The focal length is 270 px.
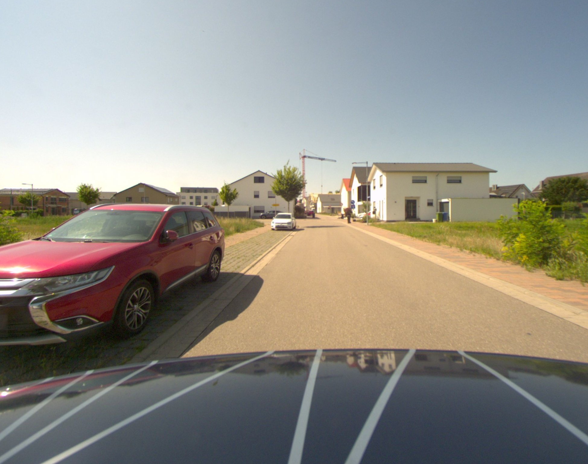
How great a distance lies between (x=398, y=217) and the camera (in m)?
29.9

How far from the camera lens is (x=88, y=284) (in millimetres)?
3107

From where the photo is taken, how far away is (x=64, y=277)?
3.09 m

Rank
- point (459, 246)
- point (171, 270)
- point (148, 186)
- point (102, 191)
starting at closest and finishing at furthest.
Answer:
point (171, 270) → point (459, 246) → point (102, 191) → point (148, 186)

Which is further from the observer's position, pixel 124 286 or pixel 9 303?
pixel 124 286

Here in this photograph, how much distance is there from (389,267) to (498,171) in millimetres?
29293

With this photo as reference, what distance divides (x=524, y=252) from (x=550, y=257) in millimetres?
512

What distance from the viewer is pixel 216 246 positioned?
21.2 feet

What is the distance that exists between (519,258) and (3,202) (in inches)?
4282

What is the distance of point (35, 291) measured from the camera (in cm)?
288

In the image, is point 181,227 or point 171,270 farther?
point 181,227

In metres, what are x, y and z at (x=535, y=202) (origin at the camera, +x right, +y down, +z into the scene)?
(38.16, -4.56, 39.43)

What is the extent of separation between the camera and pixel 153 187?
8075 centimetres

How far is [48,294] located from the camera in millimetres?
2895

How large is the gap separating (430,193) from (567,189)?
1394 inches

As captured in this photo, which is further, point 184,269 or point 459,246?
point 459,246

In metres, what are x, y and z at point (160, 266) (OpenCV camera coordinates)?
(-1.88, 0.48, 4.21)

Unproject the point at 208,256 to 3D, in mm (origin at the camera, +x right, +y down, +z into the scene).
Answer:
(-1723, 482, 5909)

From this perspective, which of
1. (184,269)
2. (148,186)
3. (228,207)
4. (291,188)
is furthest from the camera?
(148,186)

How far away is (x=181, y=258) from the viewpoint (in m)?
4.78

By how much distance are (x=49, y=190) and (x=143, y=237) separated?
99.4m

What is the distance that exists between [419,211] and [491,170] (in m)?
9.05

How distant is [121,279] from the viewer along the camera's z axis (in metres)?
3.45
